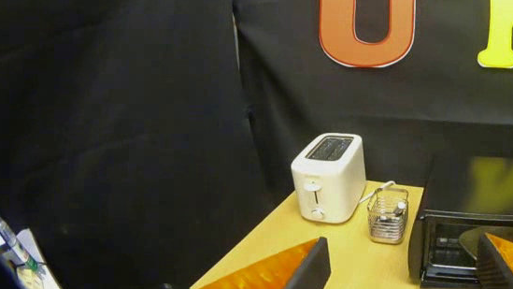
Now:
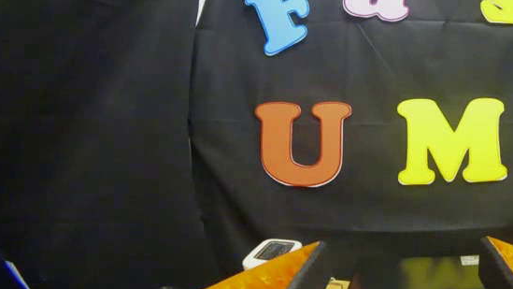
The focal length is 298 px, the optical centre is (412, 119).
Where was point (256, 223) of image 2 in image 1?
[311, 115]
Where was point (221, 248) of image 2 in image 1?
[270, 147]
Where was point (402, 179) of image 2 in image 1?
[482, 59]
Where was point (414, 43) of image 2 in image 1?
out of view
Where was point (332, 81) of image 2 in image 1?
out of view
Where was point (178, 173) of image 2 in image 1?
[223, 66]
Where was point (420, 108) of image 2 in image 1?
out of view
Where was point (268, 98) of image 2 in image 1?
out of view
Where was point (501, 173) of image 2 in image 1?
out of view
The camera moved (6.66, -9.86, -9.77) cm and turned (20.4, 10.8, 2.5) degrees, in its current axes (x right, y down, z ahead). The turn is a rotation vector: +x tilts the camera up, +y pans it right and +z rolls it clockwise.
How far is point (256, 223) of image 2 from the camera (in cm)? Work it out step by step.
In image 1: (311, 115)
Lens distortion: too large to triangulate
Estimated depth: about 82.1 cm
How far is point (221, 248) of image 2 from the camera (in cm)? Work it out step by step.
In image 1: (270, 147)
Lens distortion: too large to triangulate
Estimated depth: about 79.6 cm
